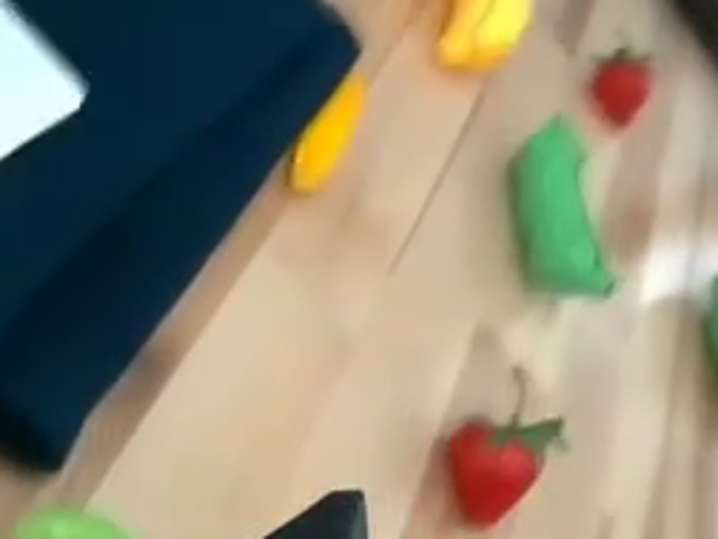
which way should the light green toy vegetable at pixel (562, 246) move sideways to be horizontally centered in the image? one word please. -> Left
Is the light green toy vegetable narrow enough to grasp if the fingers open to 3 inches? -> Yes
